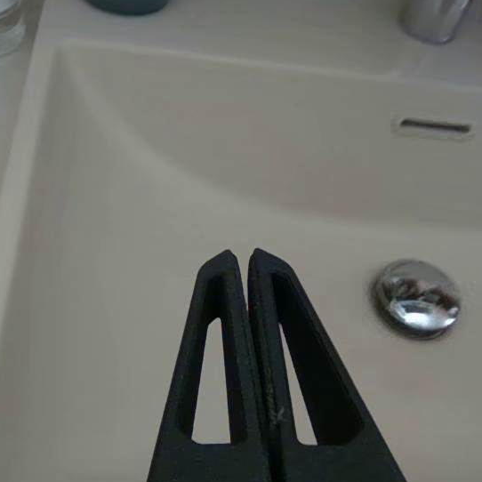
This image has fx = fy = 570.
Q1. Checking: how far is the chrome drain plug from my camera right now (m)?
A1. About 0.46m.

Q2. For a 0.2m opening, is the chrome drain plug narrow enough?
A2. Yes.

